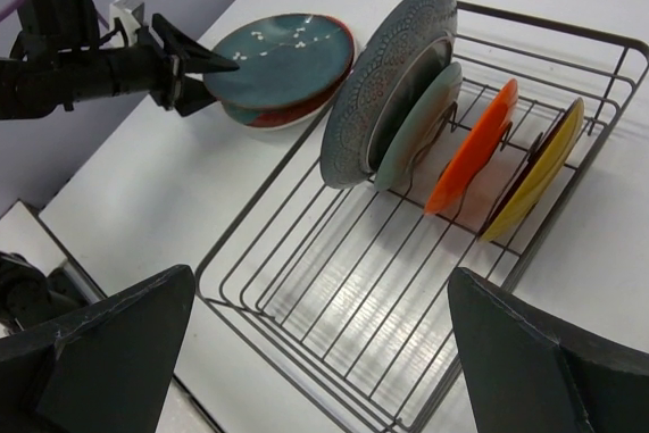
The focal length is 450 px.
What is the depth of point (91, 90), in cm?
50.5
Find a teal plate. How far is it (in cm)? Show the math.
Pixel: (421, 128)
Edges: (379, 190), (461, 67)
Size in the image = √((461 - 379)² + (190 - 67)²) = 148 px
Real size ≈ 13.9 cm
Depth = focal length · real size / size in the image = 450 · 13.9 / 148 = 42.3 cm
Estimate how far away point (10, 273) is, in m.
0.482
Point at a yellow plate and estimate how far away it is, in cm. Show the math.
Pixel: (539, 172)
Edges: (492, 239), (583, 111)
Size in the image = √((583 - 492)² + (239 - 111)²) = 157 px
Real size ≈ 12.6 cm
Depth = focal length · real size / size in the image = 450 · 12.6 / 157 = 36.1 cm
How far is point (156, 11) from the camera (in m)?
0.773
